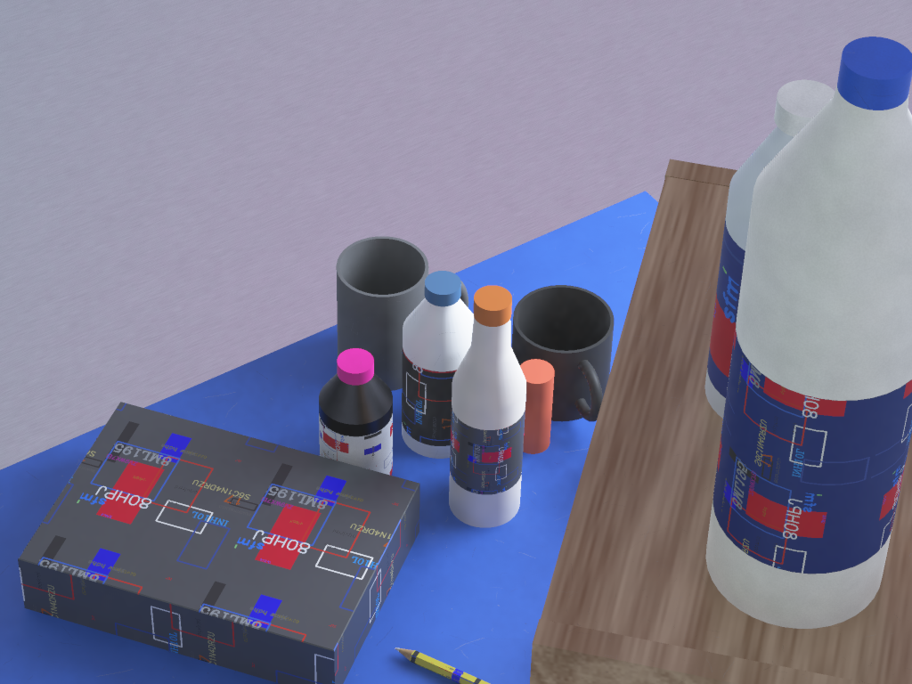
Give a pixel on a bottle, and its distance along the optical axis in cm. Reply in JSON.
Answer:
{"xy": [487, 419], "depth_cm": 202.7}

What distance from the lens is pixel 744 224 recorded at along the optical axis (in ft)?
4.100

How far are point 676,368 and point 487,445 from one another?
2.270 ft

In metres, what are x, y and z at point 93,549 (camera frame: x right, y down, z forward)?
(-0.287, 0.165, 2.006)

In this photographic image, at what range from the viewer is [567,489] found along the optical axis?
7.051 feet

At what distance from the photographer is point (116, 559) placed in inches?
78.71

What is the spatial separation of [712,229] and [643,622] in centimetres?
30.1

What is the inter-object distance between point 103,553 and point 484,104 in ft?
5.635

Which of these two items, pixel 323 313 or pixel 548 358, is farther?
pixel 323 313

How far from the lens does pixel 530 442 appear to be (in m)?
2.169

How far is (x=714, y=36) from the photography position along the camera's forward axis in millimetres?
3746

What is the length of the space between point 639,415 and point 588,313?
889 mm

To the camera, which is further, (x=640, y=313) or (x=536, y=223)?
(x=536, y=223)

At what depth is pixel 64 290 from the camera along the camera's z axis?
130.13 inches

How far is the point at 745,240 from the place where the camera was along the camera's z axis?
125.5cm

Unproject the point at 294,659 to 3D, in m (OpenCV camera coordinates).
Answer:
(-0.125, 0.246, 1.960)

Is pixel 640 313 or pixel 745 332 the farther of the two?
pixel 640 313

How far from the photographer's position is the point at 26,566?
6.565 feet
